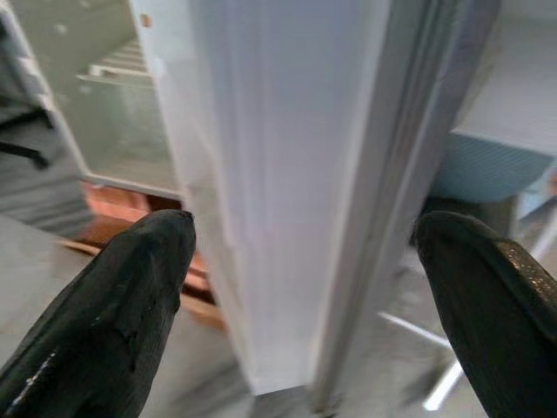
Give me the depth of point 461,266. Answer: 0.079 metres
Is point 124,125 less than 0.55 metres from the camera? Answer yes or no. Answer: no
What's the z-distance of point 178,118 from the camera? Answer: 0.503 metres
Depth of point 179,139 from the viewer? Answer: 0.530 metres
